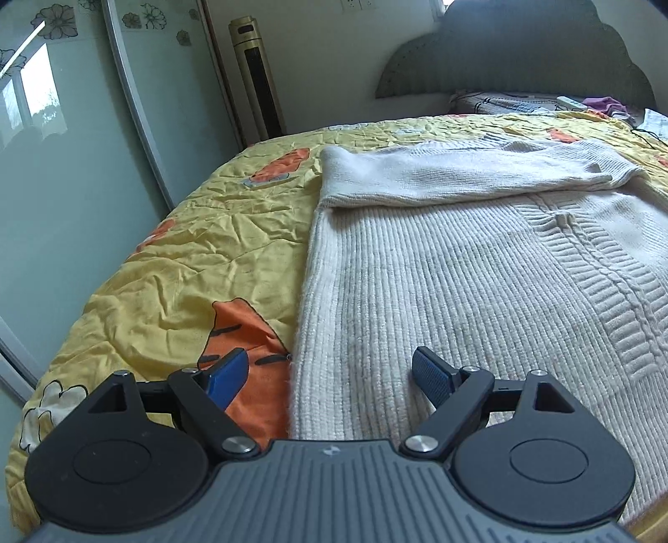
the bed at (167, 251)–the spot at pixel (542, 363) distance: 0.38 meters
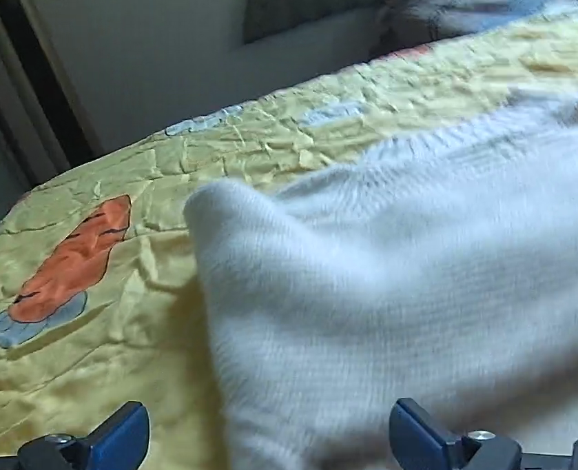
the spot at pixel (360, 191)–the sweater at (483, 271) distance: 0.13 meters
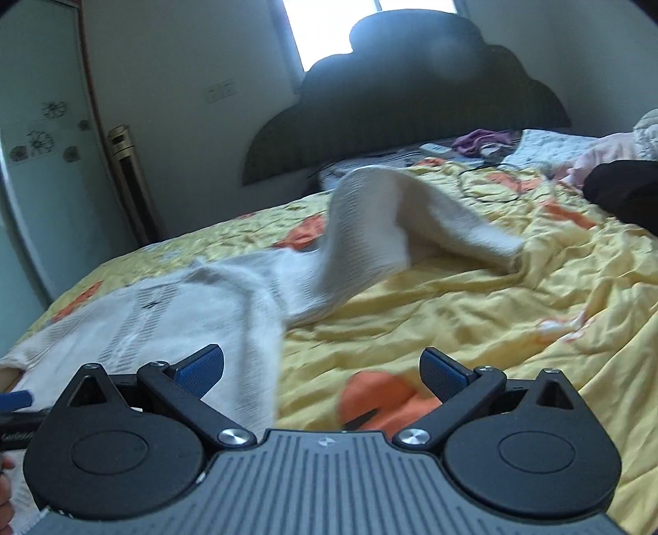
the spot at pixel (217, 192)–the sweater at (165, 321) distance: 1.34 meters
